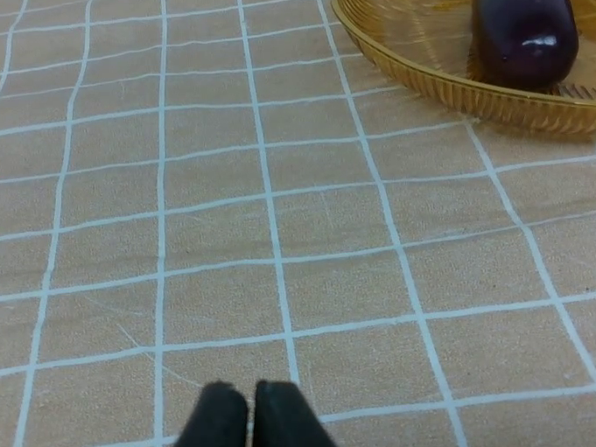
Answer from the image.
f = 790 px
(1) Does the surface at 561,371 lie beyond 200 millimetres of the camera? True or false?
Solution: True
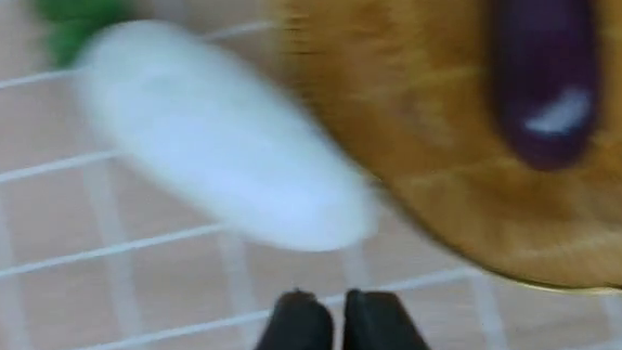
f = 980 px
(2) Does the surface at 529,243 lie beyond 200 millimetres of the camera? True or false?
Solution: True
